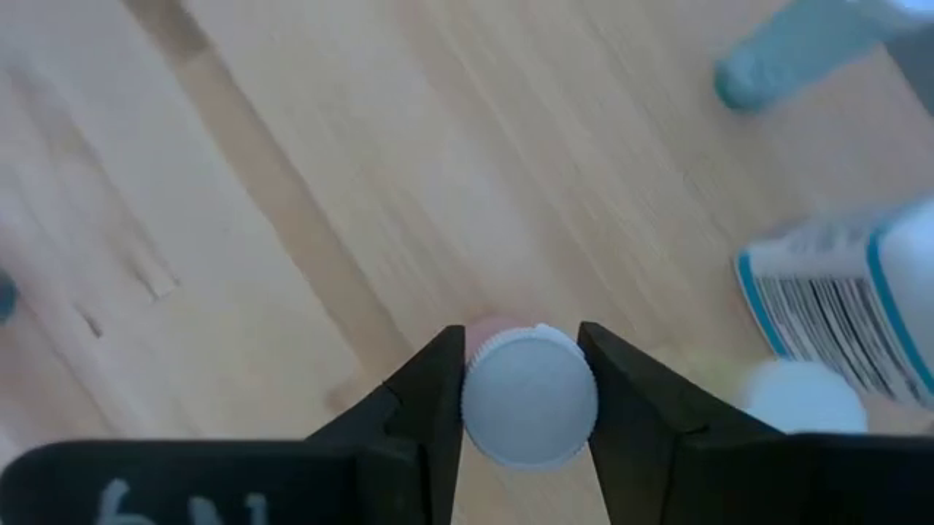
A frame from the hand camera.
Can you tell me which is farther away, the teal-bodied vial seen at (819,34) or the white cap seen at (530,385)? the teal-bodied vial
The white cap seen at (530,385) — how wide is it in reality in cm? 2.5cm
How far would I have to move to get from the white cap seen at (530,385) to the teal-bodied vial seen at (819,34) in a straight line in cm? 11.6cm
